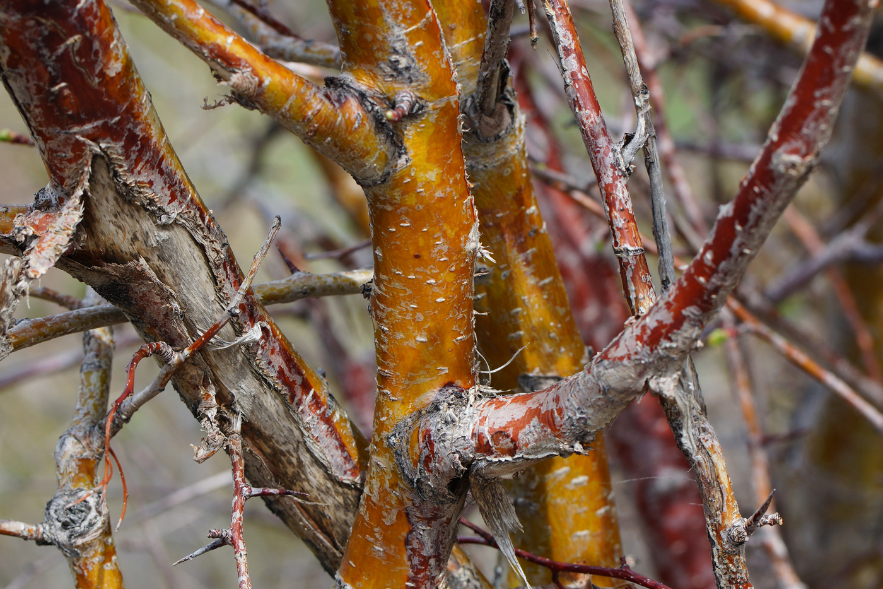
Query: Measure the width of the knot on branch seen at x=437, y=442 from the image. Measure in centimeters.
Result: about 2.9 centimeters
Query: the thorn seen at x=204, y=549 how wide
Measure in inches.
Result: about 0.1 inches
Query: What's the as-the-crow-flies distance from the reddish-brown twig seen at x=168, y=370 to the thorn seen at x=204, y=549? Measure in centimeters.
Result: about 6.9 centimeters
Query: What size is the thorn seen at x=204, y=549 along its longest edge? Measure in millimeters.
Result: about 21 millimeters
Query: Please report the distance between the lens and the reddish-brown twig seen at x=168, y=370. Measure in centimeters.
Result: about 24.9 centimeters
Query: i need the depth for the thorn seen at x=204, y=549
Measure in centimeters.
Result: about 26.8 centimeters
